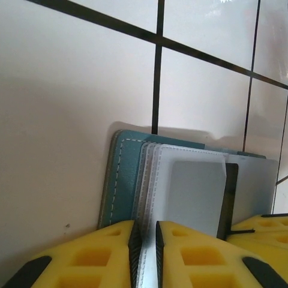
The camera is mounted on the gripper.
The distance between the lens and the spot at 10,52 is 6.0 cm.
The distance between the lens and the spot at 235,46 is 14.6 cm.
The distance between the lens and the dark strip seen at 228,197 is 13.4 cm.
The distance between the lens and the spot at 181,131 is 11.8 cm.
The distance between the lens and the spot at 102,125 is 8.3 cm.
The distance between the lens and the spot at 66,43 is 7.0 cm.
